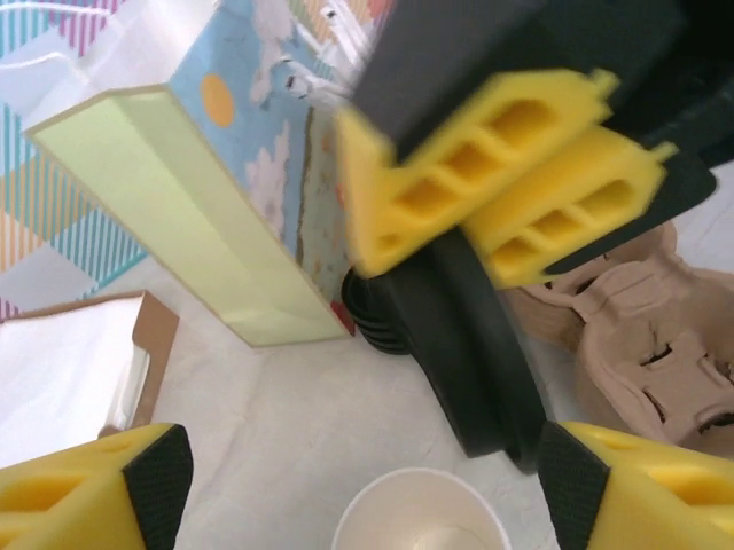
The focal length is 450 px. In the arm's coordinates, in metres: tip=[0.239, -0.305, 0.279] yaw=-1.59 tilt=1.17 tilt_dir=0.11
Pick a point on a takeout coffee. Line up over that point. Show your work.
Takeout coffee: at (390, 521)
Going straight down, the gripper lands: below the picture
Error right in the picture ~ -0.044 m
Error up in the picture ~ 0.026 m
Picture right, in the arm's axes = (cos(yaw), sin(yaw)) = (cos(-1.59), sin(-1.59)) = (-0.019, -1.000)
Picture up, in the arm's axes = (-sin(yaw), cos(yaw)) = (1.000, -0.019)
Move = error right * picture right + error up * picture up = -0.044 * (-0.019, -1.000) + 0.026 * (1.000, -0.019) = (0.027, 0.044) m
Goal = tip + move = (0.239, -0.305) + (0.027, 0.044) = (0.266, -0.261) m
Distance to move = sqrt(0.027**2 + 0.044**2) = 0.052 m
Already lined up (within 0.02 m)? 0.052 >= 0.02, so no
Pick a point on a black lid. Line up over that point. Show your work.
Black lid: at (470, 344)
Going straight down, the gripper lands: below the picture
Error right in the picture ~ 0.026 m
Error up in the picture ~ 0.021 m
Picture right, in the arm's axes = (cos(yaw), sin(yaw)) = (cos(-1.59), sin(-1.59)) = (-0.019, -1.000)
Picture up, in the arm's axes = (-sin(yaw), cos(yaw)) = (1.000, -0.019)
Move = error right * picture right + error up * picture up = 0.026 * (-0.019, -1.000) + 0.021 * (1.000, -0.019) = (0.021, -0.026) m
Goal = tip + move = (0.239, -0.305) + (0.021, -0.026) = (0.260, -0.331) m
Distance to move = sqrt(0.021**2 + (-0.026)**2) = 0.033 m
Already lined up (within 0.02 m)? 0.033 >= 0.02, so no
